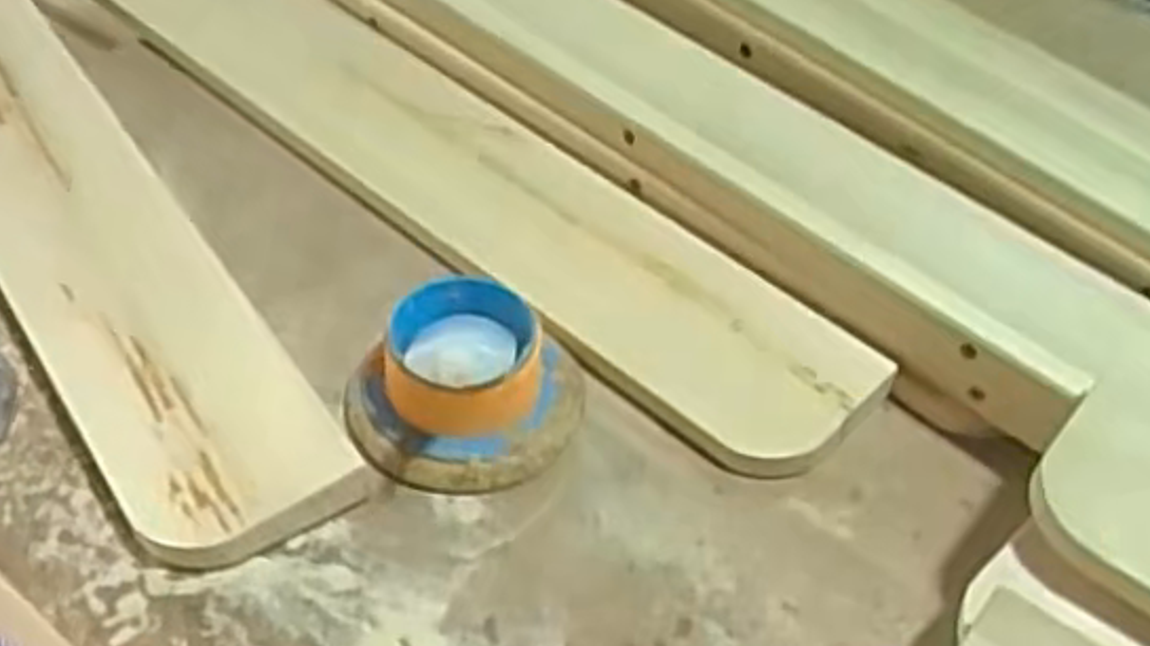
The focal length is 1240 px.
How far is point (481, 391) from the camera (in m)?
0.558
